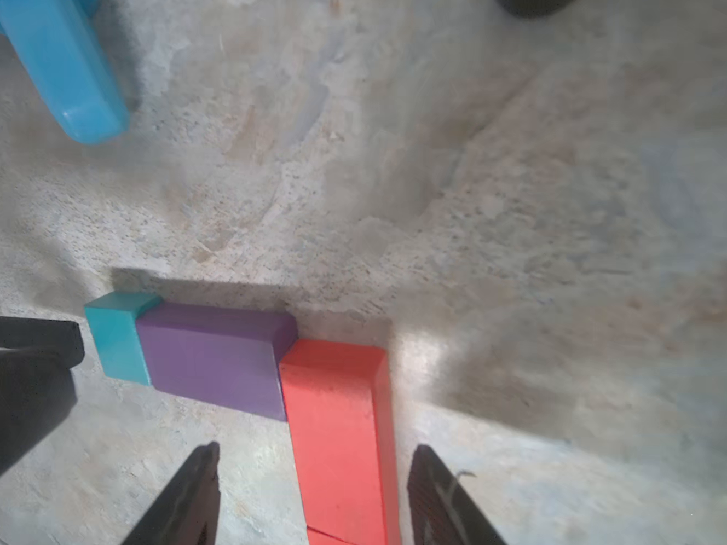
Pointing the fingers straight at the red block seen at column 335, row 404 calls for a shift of 0.006 meters to the right and 0.004 meters up.
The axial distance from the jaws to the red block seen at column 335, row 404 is 0.012 meters.
